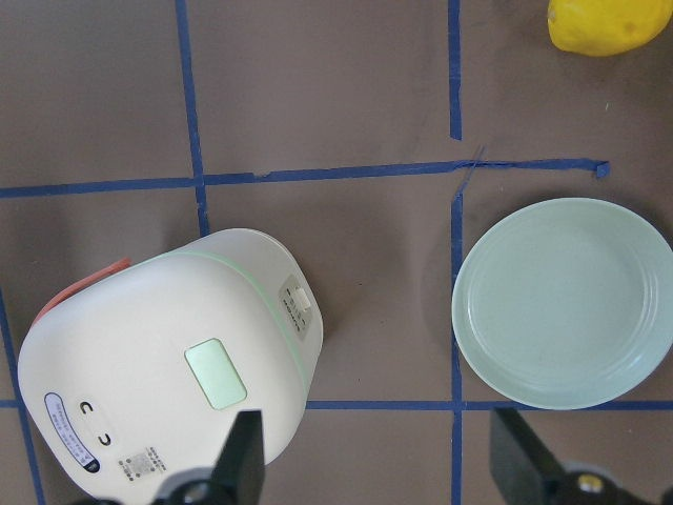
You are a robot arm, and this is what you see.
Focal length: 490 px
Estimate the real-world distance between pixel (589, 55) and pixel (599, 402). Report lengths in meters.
0.307 m.
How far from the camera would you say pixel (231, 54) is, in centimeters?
44.3 cm.
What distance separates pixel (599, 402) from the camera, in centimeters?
44.8 cm.
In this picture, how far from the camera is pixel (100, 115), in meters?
0.469 m.
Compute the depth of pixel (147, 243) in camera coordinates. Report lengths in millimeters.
491 mm.
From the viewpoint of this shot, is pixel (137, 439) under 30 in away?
Yep.
